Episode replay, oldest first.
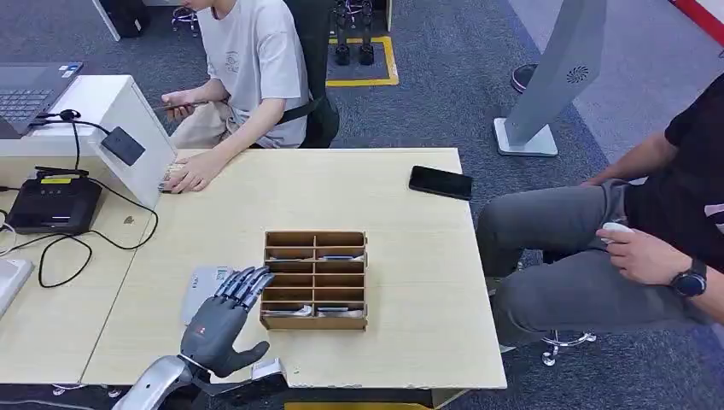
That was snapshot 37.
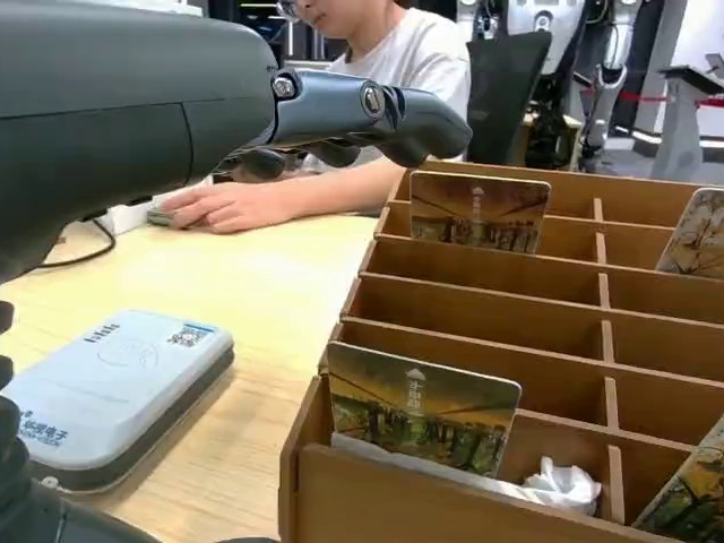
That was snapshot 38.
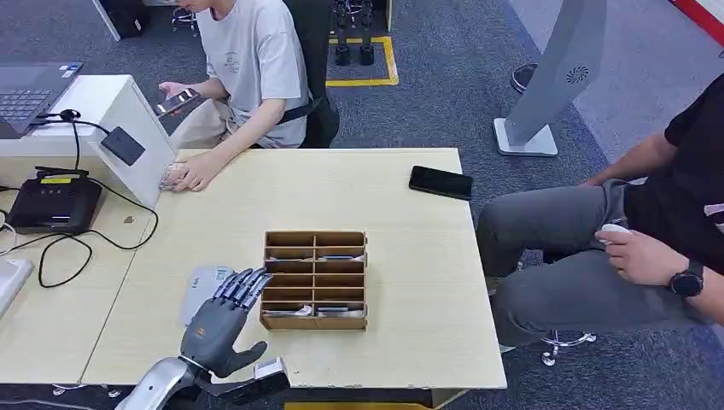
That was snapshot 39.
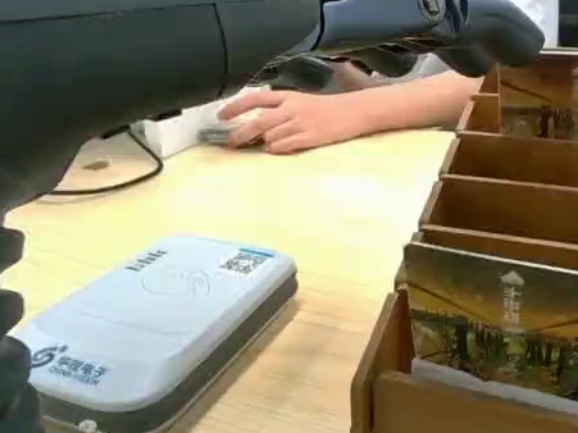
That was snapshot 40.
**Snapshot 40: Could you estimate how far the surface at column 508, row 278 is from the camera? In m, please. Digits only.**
0.113

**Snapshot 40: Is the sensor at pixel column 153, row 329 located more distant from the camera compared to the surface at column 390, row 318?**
Yes

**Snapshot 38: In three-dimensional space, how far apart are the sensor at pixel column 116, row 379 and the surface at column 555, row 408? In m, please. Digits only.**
0.196

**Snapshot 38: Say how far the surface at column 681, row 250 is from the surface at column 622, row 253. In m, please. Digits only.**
0.024

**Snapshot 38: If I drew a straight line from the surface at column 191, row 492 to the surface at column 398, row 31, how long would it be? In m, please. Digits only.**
0.786

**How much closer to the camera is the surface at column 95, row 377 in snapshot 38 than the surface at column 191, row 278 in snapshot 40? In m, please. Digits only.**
0.038

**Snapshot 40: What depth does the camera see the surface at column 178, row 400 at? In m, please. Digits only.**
0.219

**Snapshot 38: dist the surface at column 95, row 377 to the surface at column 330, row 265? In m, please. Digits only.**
0.245

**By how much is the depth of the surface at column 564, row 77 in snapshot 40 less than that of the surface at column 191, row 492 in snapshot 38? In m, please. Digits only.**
0.046

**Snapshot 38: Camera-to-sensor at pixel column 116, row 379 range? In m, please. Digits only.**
0.233

